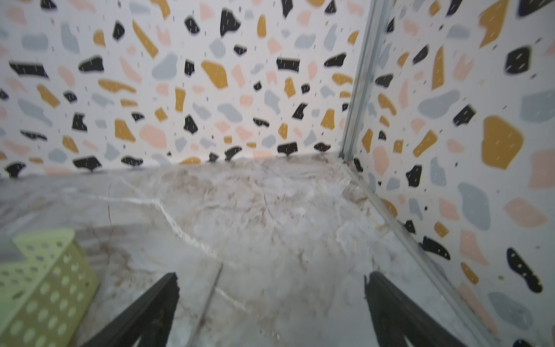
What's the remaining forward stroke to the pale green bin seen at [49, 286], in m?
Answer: 0.059 m
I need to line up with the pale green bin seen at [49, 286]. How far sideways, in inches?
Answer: left 8.2 in
